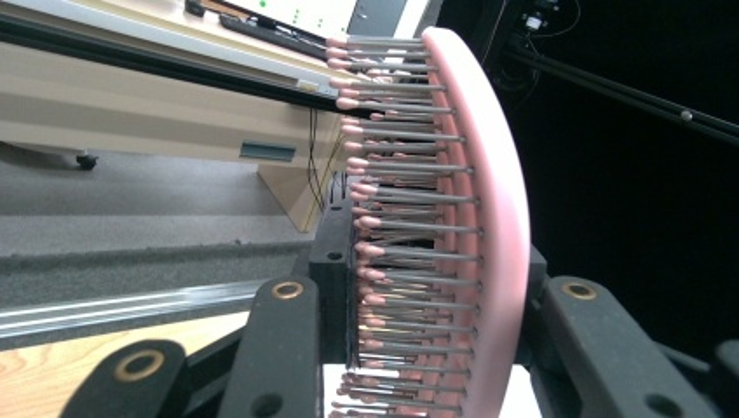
Give me the depth of the spot at pixel [694, 232]. Tell me briefly.
The depth of the spot at pixel [694, 232] is 0.901 meters.
Would you say the spot at pixel [583, 204] lies more than 0.8 meters from where the camera is?
yes
Which one is closer up, the spot at pixel [86, 279] or the spot at pixel [6, 178]? Answer in a sentence.
In this photo, of the spot at pixel [86, 279] and the spot at pixel [6, 178], the one closer to the camera is the spot at pixel [86, 279].
I want to know how far the spot at pixel [192, 166] is from the camera. Answer in a sentence.
Seen from the camera, the spot at pixel [192, 166] lies at a depth of 1.890 meters.
Is it the spot at pixel [190, 63] or the spot at pixel [126, 269] that's closer to the camera? Answer in a sentence.
Measured from the camera, the closer of the spot at pixel [190, 63] and the spot at pixel [126, 269] is the spot at pixel [190, 63].
How far from the spot at pixel [583, 204] is the spot at pixel [86, 279]? Answer in a sentence.
Taking depth into account, the spot at pixel [86, 279] and the spot at pixel [583, 204] are 1.502 meters apart.
